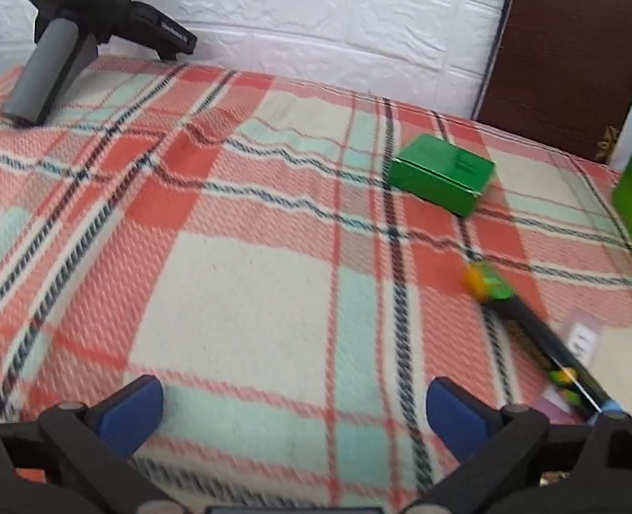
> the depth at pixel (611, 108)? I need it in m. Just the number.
0.400
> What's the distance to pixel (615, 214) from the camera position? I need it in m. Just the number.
0.332
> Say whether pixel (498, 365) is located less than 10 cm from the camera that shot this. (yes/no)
no
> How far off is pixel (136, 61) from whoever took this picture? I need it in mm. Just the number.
394
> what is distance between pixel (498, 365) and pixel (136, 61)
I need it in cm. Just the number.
40.8
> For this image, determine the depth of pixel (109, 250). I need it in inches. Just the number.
7.7
